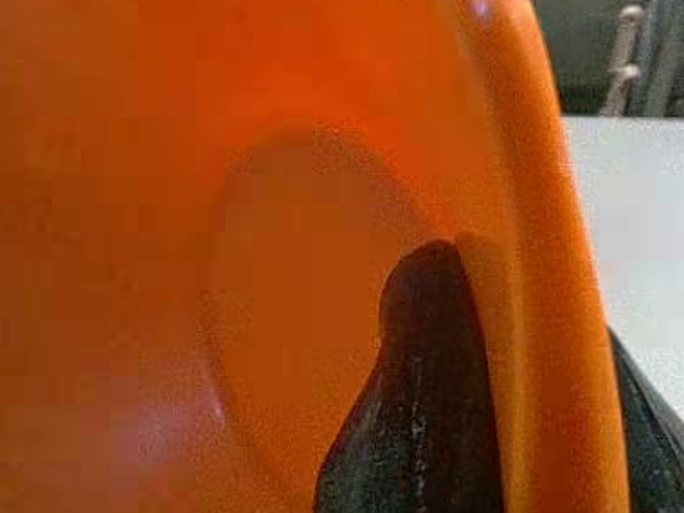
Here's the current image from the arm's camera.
Q1. Distance, the plate seen at (175, 245) to the spot at pixel (434, 308) (cm)? Roughly is fine. Answer in JSON.
A1. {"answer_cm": 10}

Q2. Kindly provide the distance between the spot at pixel (197, 348) and the spot at pixel (443, 306). In cm, please. Roughly is fine. Answer in JSON.
A2. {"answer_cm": 10}

Q3. Between the spot at pixel (186, 400) and the spot at pixel (366, 191), how far is it (cm)? Roughly is fine. Answer in JSON.
A3. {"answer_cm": 8}

Q4. Find the distance between the plate seen at (175, 245) and the camera. In cm, please. Roughly is fine. Answer in JSON.
A4. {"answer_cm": 16}

Q5. The spot at pixel (233, 501) is how far from the camera (cm)? Roughly is fine. Answer in JSON.
A5. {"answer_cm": 16}

Q6. What's the camera depth reading for the spot at pixel (366, 191) (cm)? Roughly is fine. Answer in JSON.
A6. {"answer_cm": 12}

Q7. how far is it the spot at pixel (202, 308) to the spot at pixel (233, 501)
In cm, please. Roughly is fine. Answer in JSON.
A7. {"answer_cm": 4}

